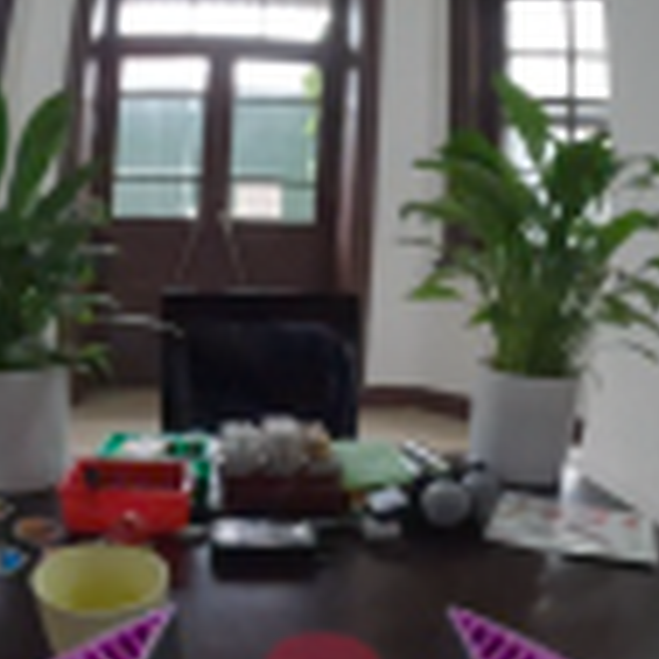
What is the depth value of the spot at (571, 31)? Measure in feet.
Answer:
about 11 ft
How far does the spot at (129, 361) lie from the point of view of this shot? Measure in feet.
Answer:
about 14 ft
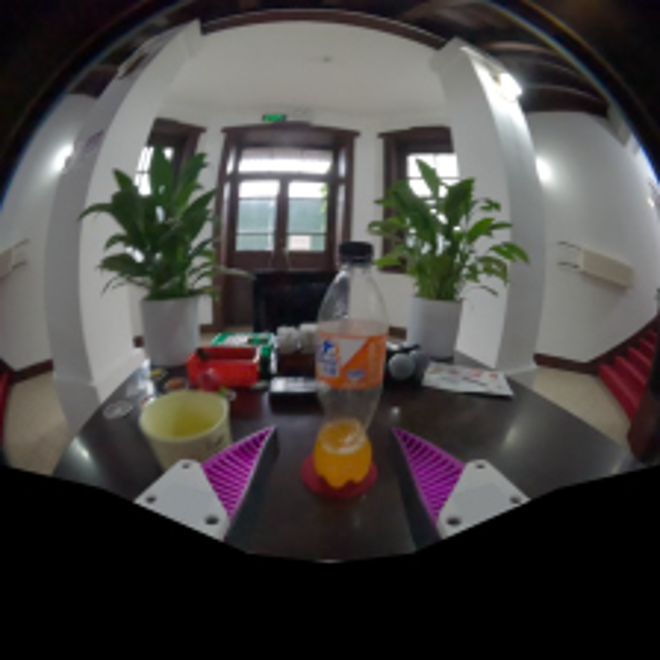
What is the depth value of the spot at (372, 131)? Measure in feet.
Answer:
about 10 ft
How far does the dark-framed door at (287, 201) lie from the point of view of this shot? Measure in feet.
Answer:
about 12 ft
